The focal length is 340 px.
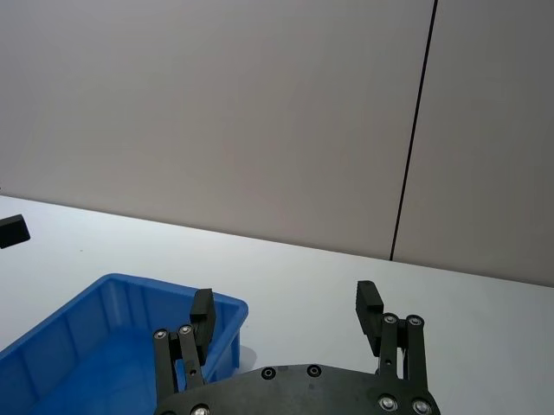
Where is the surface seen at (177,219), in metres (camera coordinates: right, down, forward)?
(-0.195, 0.022, 0.677)

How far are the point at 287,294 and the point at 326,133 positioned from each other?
250 millimetres

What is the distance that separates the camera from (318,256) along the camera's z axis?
1.883 ft

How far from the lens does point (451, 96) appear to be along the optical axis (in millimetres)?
457

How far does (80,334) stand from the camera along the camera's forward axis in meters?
0.355

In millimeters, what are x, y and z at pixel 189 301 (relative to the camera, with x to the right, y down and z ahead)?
(-93, 101, 367)

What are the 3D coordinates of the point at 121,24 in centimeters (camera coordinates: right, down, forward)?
(-25.4, -30.4, 55.9)

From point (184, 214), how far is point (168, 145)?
13.8 centimetres

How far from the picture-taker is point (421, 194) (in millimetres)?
517

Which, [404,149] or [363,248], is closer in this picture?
[404,149]

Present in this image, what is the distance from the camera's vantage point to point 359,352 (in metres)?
0.388

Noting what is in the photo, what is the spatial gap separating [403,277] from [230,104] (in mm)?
389

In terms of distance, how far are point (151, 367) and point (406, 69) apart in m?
0.485

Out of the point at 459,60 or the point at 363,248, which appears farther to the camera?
the point at 363,248

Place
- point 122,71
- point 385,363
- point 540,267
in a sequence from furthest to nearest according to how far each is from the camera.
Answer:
point 122,71 → point 540,267 → point 385,363

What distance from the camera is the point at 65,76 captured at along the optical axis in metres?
0.626

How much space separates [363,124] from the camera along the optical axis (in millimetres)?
506

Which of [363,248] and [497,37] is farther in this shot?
[363,248]

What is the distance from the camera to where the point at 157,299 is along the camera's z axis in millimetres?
380

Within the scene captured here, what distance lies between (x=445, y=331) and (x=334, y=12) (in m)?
0.444

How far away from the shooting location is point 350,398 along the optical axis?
0.308 ft

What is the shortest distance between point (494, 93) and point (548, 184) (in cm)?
14.5

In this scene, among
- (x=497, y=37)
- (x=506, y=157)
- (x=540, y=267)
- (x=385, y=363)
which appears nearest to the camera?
(x=385, y=363)
